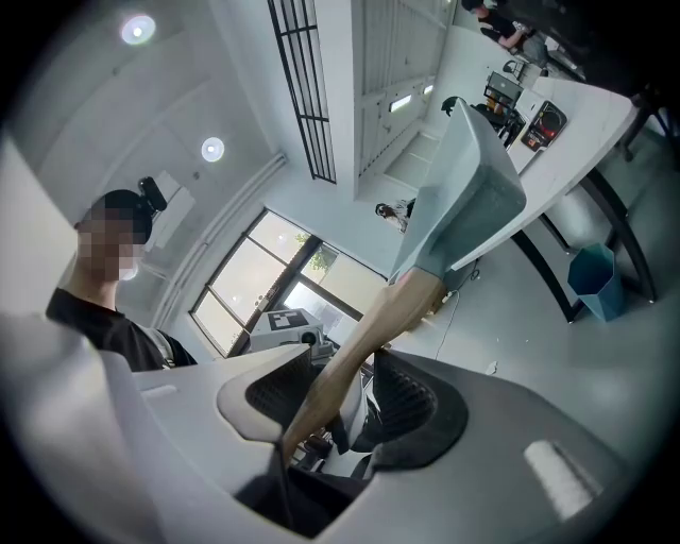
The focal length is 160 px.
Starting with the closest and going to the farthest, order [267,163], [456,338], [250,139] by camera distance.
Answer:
1. [456,338]
2. [250,139]
3. [267,163]

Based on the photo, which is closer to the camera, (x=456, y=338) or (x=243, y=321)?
(x=456, y=338)

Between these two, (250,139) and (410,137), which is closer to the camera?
(250,139)

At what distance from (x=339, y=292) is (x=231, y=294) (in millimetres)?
2501

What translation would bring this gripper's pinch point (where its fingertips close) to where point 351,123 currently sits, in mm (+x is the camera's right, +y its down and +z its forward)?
(135, -2146, 1734)

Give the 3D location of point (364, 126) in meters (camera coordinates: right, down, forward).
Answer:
(0.425, -2.660, 2.405)

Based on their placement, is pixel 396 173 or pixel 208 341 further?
pixel 396 173

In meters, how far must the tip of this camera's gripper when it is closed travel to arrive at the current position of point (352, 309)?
3.04

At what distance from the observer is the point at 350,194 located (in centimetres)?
332.8

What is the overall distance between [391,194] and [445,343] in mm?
3155

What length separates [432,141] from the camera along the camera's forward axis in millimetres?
4013

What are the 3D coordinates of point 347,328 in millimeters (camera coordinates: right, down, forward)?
(110, 1147, 2957)

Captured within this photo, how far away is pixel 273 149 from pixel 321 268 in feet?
10.77

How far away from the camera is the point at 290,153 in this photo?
3.37 meters

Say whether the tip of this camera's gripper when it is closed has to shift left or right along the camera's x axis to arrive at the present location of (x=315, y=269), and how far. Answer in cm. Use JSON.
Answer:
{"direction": "left", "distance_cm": 56.6}

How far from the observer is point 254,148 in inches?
117.02

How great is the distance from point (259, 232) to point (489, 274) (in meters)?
4.34

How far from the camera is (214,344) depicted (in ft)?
9.29

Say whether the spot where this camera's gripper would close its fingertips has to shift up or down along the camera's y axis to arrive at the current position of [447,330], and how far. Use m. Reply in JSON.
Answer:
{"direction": "down", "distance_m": 0.630}

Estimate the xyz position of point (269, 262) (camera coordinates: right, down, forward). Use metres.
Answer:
(-1.617, -0.135, 3.373)

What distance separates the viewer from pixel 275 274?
328.7 centimetres

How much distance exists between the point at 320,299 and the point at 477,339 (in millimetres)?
2630

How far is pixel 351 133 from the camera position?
199.4cm

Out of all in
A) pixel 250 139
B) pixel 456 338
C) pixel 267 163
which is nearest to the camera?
pixel 456 338

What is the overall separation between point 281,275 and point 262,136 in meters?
3.36

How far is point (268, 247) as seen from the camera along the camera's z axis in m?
3.51

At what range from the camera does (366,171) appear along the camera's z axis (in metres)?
3.58
